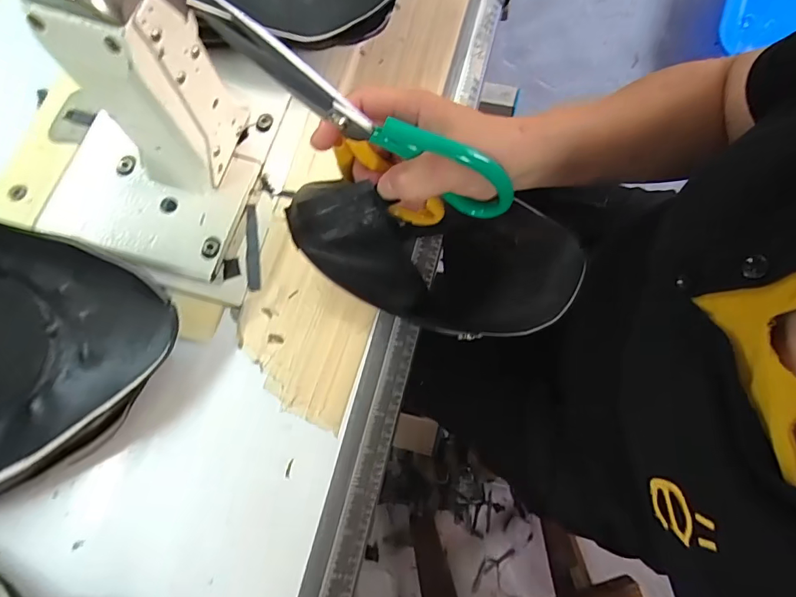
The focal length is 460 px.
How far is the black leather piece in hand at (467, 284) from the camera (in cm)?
35.9
